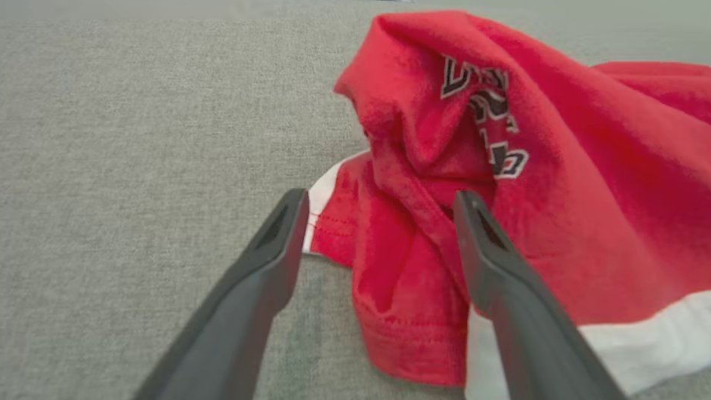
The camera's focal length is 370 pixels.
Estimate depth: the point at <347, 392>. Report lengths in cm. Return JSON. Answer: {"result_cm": 12.1}
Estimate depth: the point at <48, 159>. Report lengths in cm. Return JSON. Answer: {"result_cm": 16.5}
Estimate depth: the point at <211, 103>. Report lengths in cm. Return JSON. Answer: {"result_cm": 19.3}
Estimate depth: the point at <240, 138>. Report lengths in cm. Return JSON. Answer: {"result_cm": 18.0}
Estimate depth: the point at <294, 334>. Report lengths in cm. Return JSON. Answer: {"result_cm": 12.9}
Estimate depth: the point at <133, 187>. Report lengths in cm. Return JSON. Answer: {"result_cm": 15.9}
